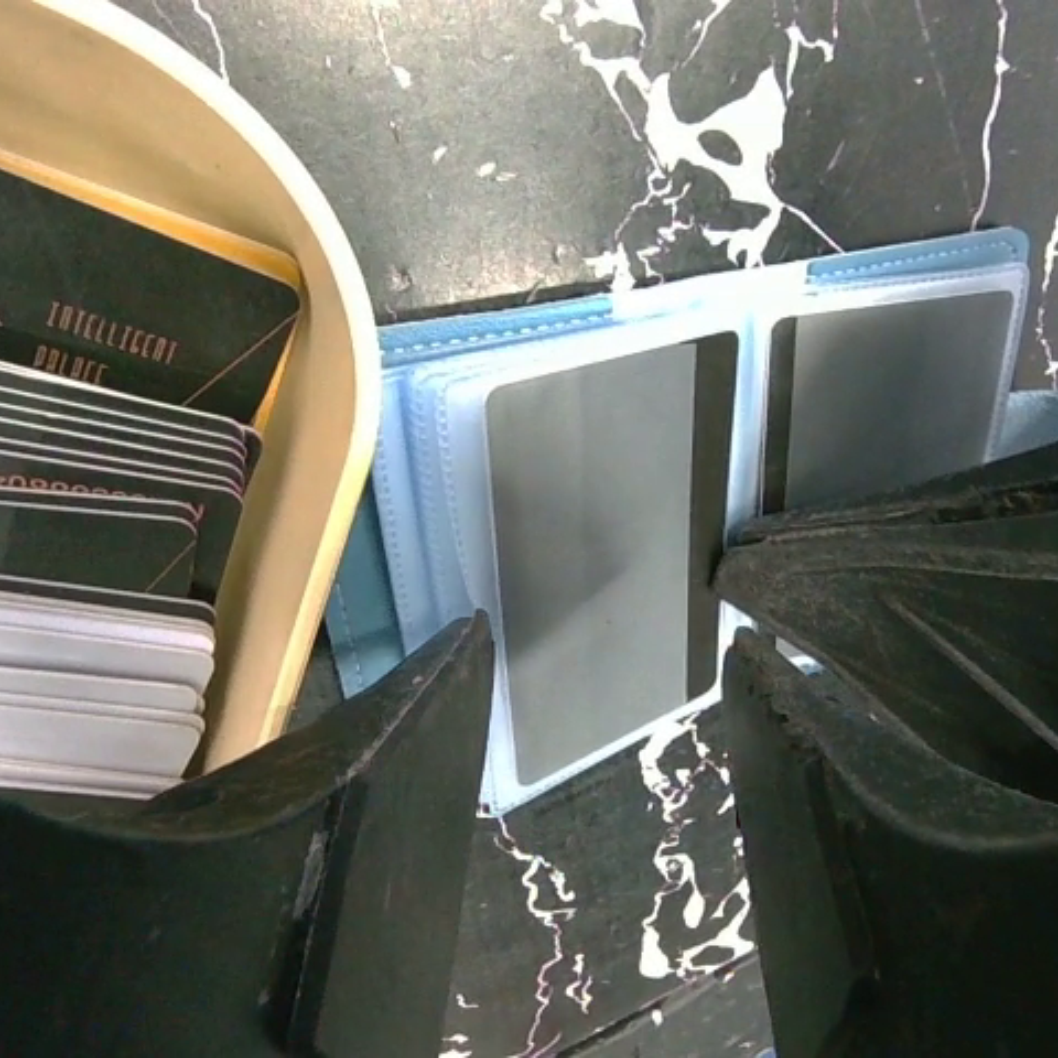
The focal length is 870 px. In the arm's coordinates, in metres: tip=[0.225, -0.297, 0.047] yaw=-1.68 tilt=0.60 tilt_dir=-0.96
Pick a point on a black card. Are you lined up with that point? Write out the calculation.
Black card: pixel (124, 307)
Where the gripper would land if lowered vertically: (553, 585)
Offset right in the picture ≈ -0.060 m
Offset up in the picture ≈ 0.062 m
Picture right, in the arm's axes = (cos(yaw), sin(yaw)) = (cos(-1.68), sin(-1.68)) = (-0.109, -0.994)
Picture up, in the arm's axes = (-sin(yaw), cos(yaw)) = (0.994, -0.109)
Move = offset right × picture right + offset up × picture up = -0.060 × (-0.109, -0.994) + 0.062 × (0.994, -0.109) = (0.068, 0.053) m
Target = tip + move = (0.225, -0.297) + (0.068, 0.053) = (0.293, -0.244) m
Length of the move = √(0.068² + 0.053²) = 0.086 m
Lined up (within 0.02 m)? 0.086 ≥ 0.02, so no
